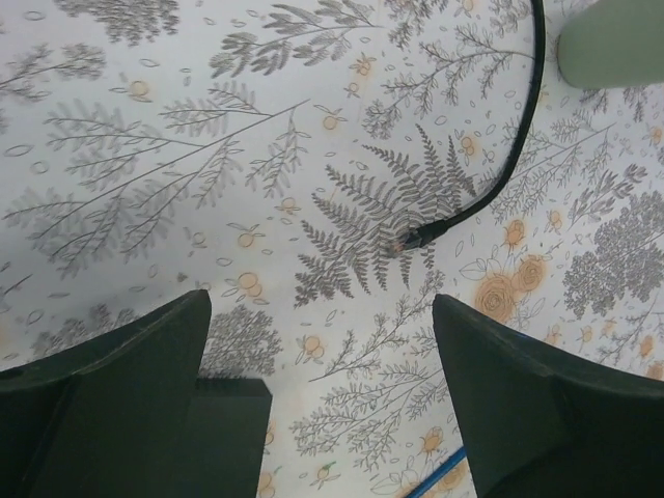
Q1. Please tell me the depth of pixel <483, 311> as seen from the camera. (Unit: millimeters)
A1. Approximately 315mm.

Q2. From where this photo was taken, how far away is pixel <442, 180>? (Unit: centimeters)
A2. Approximately 28.6cm.

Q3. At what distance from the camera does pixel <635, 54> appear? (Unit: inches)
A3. Approximately 10.3in.

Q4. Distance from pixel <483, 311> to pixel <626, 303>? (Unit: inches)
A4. Approximately 6.9in.

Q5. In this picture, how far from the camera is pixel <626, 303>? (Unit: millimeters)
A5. Approximately 382mm.

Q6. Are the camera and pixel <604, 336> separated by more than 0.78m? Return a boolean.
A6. False

